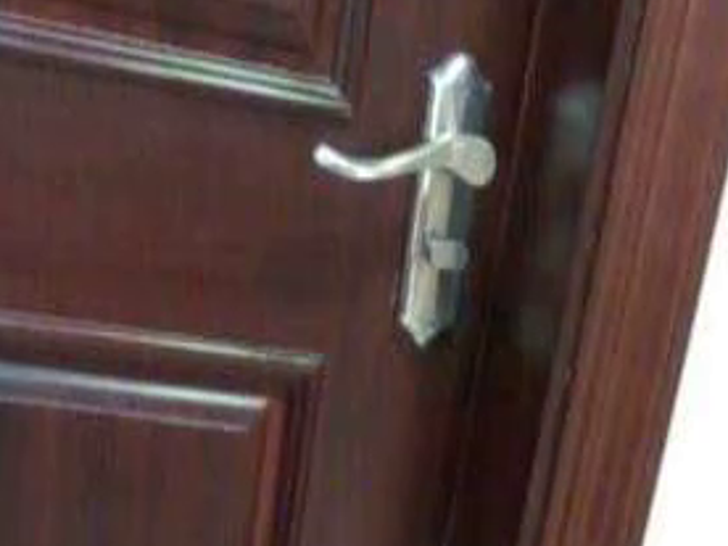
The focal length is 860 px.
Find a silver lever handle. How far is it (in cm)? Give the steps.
Location: (465, 156)
Edges: (315, 152), (494, 160)
Size in pixels = √((494 - 315)² + (160 - 152)²) = 179 px
Physical size ≈ 11.8 cm
Distance from the camera = focal length · physical size / size in pixels = 860 · 11.8 / 179 = 56.7 cm
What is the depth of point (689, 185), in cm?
51.1
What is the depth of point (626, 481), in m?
0.547
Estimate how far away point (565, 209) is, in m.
0.550
